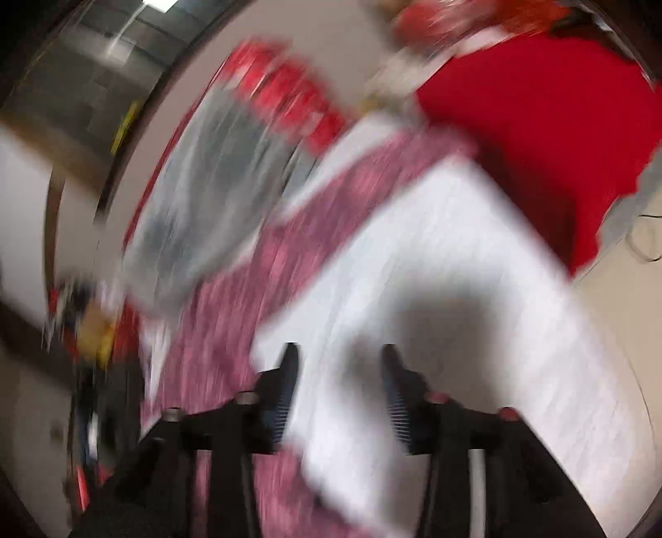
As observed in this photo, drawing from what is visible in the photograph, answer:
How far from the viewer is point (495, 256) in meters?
0.172

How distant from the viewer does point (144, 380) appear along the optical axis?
2.318 ft

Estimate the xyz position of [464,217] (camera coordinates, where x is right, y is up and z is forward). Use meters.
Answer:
(0.118, 0.056, 0.202)

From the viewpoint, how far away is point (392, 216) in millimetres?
252

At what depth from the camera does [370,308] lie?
225 mm

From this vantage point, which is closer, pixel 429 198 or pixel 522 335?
pixel 522 335

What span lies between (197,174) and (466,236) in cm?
45.9

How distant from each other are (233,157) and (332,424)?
43.7cm

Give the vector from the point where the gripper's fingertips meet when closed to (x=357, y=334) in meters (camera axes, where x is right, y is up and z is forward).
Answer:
(0.020, -0.013, 0.093)

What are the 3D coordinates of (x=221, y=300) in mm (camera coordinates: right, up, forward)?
(-212, -40, 440)

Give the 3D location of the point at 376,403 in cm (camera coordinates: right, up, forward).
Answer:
(3.5, -10.0, 18.5)

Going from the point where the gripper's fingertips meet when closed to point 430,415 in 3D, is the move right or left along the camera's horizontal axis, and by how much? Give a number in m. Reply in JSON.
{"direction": "right", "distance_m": 0.031}

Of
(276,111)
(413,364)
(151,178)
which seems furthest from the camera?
(151,178)

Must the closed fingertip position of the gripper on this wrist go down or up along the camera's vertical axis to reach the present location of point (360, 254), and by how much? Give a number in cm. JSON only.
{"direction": "up", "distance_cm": 6.2}

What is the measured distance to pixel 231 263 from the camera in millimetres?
484

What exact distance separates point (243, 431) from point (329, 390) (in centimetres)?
16.4

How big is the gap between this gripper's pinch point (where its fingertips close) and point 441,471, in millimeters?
89

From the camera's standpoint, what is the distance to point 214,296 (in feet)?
1.526

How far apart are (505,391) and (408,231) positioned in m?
0.165

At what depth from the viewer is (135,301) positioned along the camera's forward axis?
54.6 cm

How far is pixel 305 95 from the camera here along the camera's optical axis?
1.321ft

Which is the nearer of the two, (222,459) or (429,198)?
(222,459)

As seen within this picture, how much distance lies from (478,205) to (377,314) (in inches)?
5.47

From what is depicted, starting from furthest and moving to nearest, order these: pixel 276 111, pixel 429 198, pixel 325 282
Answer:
pixel 276 111, pixel 325 282, pixel 429 198

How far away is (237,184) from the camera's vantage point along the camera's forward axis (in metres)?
0.413

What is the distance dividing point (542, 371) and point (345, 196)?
28.1 cm
